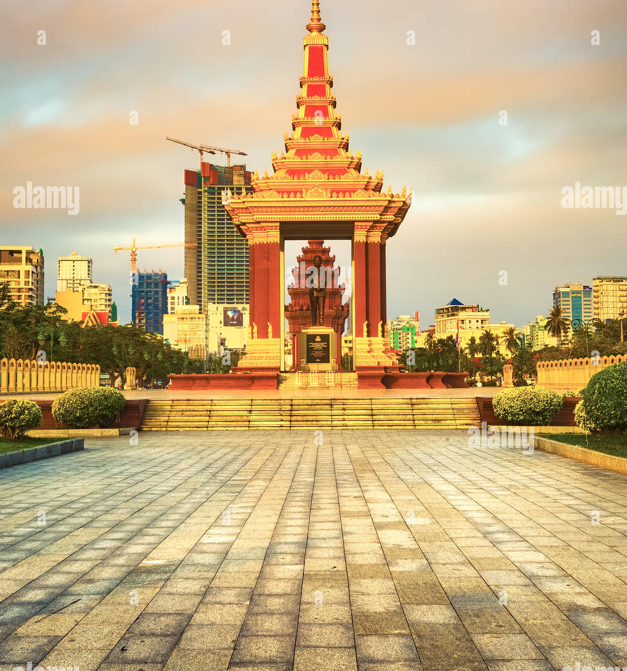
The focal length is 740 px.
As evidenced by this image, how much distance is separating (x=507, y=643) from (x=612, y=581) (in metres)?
1.94

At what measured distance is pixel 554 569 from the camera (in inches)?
271

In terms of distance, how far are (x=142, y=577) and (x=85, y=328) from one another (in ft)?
253

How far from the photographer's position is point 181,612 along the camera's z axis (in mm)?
5674

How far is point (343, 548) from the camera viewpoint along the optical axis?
25.4ft

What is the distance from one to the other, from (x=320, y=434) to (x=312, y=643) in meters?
16.1

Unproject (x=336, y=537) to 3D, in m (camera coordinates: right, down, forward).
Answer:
(0.25, 2.21, 8.24)

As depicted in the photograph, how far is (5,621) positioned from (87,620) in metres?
0.60

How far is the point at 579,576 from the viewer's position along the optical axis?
6619mm

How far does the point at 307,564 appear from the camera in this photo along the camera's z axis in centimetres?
710

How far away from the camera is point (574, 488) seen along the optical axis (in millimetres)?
11693

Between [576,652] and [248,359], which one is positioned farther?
[248,359]

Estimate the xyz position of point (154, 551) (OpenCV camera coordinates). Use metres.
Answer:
(-1.62, 2.19, 7.66)

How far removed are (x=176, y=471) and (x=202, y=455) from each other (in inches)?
107

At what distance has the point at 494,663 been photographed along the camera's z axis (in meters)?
4.67

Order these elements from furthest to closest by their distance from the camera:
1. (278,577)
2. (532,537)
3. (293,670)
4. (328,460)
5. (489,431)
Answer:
(489,431), (328,460), (532,537), (278,577), (293,670)

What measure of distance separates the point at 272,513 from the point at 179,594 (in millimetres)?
3598

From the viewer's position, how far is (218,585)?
21.0 ft

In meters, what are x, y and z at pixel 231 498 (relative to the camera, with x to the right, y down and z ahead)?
(-1.18, 2.35, 10.87)

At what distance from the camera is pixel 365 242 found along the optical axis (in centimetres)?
3966

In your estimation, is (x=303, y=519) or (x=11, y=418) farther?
(x=11, y=418)

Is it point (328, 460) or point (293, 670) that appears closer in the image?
point (293, 670)

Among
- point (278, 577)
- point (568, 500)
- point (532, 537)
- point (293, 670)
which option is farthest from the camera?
point (568, 500)
